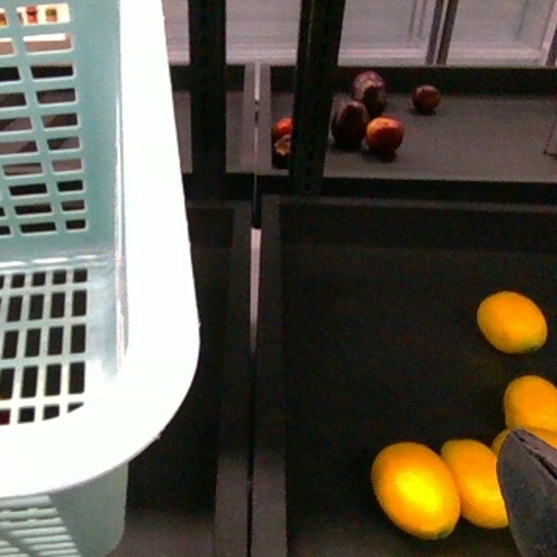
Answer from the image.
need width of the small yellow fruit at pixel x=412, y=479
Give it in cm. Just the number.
5.9
